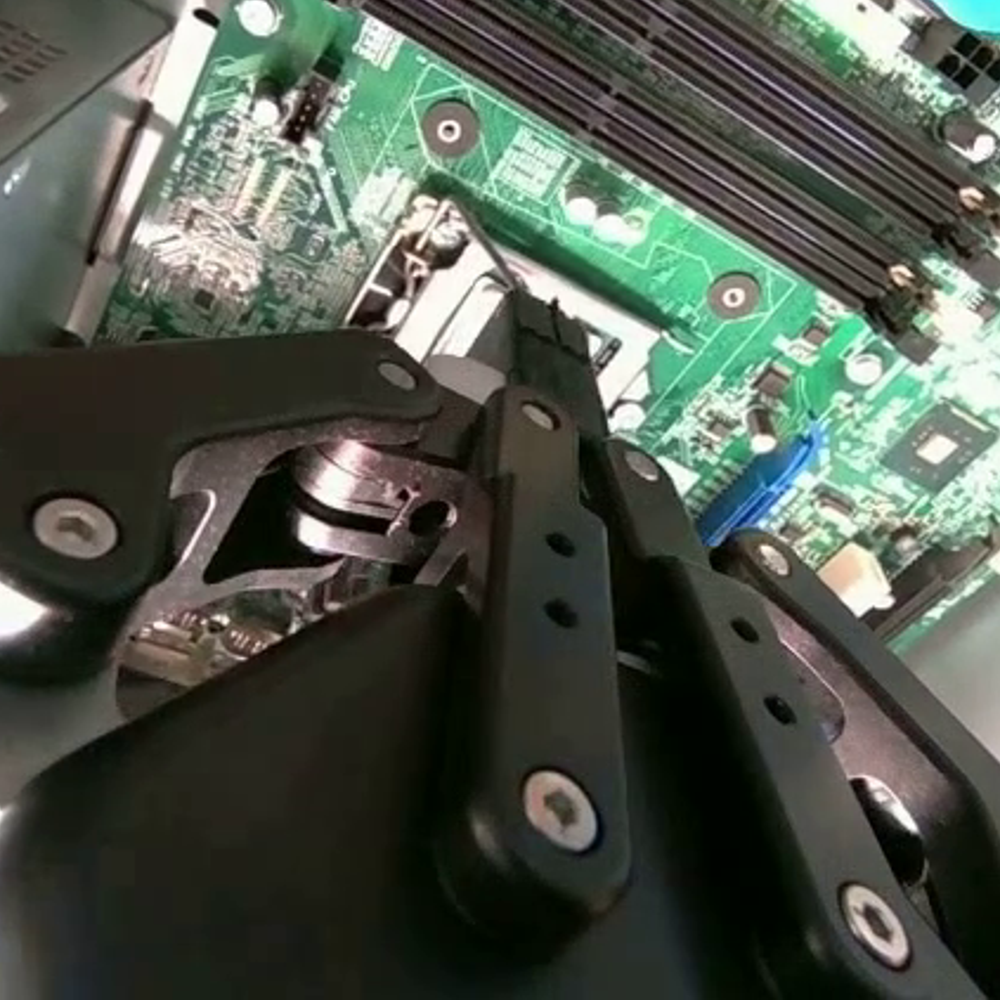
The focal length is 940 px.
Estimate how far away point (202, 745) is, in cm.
6.4
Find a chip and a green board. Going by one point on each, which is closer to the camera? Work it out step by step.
Chip: at (944, 443), depth: about 23.7 cm
Green board: at (263, 237), depth: about 21.0 cm
Comparison: 21.0 < 23.7
Closer: green board
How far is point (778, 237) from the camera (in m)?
0.200
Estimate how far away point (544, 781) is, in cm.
6.6
